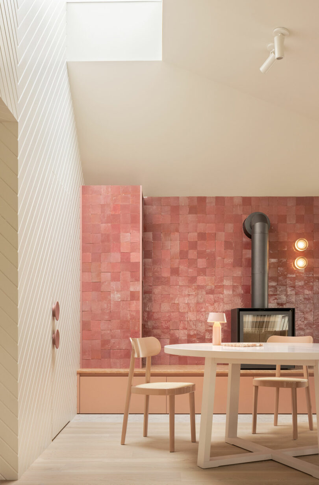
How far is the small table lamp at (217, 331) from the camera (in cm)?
327.1
